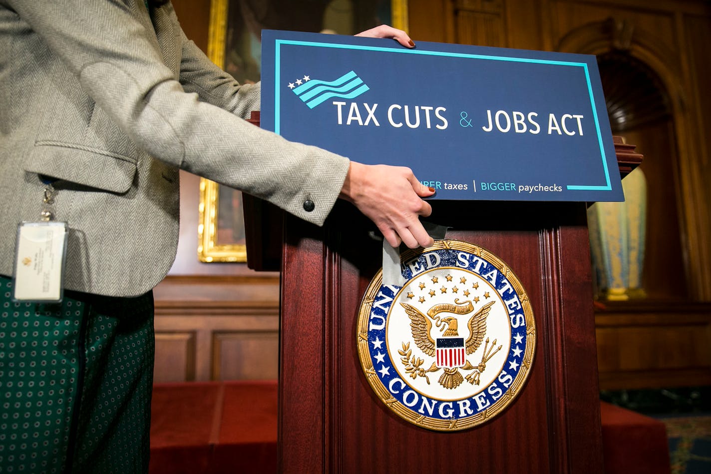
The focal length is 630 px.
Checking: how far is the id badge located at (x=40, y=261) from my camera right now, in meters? 0.887
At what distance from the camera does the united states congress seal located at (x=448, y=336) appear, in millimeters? 974
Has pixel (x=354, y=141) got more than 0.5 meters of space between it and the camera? yes
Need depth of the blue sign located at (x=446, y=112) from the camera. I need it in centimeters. 97.7
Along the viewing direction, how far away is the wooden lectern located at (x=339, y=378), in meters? 0.945
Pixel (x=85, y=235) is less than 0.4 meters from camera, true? no
